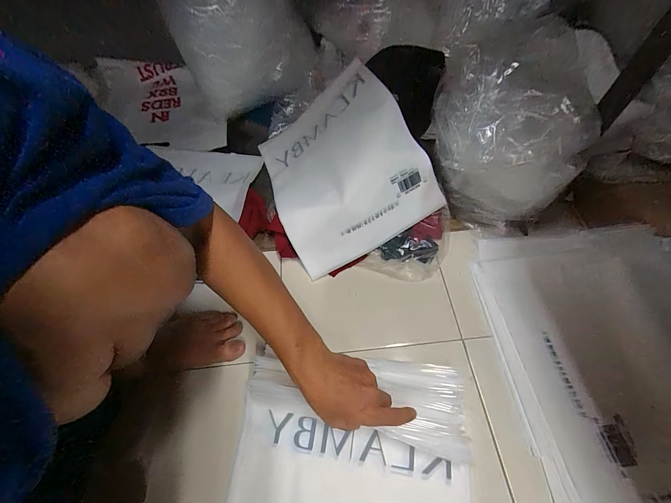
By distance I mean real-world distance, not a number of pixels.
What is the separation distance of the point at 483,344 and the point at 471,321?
3.9 cm

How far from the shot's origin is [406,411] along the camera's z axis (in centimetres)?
37.3

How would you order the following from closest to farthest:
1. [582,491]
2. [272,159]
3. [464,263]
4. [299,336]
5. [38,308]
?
1. [38,308]
2. [299,336]
3. [582,491]
4. [464,263]
5. [272,159]

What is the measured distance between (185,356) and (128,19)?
0.905 m

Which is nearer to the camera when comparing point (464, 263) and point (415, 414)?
point (415, 414)

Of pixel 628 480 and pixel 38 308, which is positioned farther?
pixel 628 480

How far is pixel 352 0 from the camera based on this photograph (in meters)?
0.642

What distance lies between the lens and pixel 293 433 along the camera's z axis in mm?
418

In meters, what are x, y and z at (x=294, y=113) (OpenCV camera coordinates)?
(-0.106, -0.352, 0.754)

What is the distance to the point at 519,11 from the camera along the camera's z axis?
0.597 metres

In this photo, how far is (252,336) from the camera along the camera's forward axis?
20.31 inches

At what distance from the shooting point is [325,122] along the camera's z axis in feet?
2.130

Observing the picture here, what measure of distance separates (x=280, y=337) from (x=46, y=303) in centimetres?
20.3

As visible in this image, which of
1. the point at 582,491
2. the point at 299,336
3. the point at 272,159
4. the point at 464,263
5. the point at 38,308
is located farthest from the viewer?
the point at 272,159

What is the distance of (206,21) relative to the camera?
23.96 inches

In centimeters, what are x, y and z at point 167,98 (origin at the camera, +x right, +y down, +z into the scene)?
(-48.7, -44.2, 85.2)

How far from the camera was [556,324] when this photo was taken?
0.484 meters

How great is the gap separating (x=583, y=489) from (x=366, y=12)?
857mm

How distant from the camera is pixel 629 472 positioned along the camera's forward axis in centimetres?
39.0

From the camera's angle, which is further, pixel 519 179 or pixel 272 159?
pixel 272 159

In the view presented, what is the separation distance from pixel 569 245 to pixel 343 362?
0.466m

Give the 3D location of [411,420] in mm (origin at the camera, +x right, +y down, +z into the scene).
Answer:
(98, 216, 378)

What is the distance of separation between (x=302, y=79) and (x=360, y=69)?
9.26 inches
